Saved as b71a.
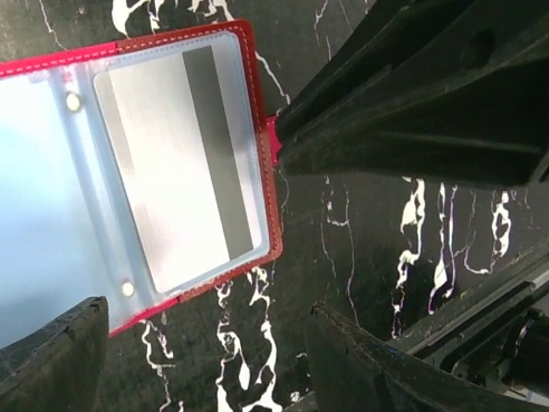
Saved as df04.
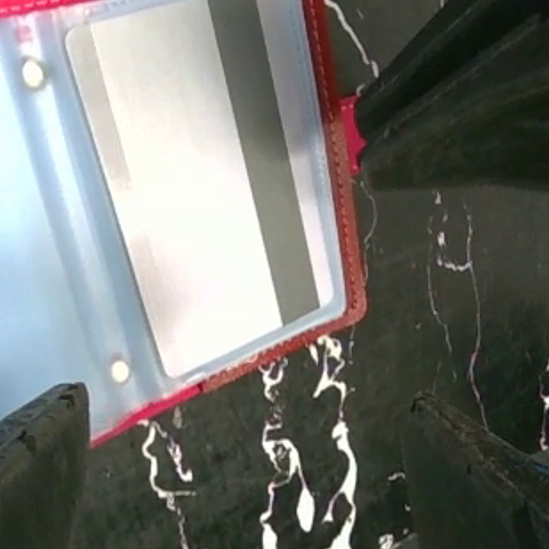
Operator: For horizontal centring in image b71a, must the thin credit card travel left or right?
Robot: Right
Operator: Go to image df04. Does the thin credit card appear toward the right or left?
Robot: Left
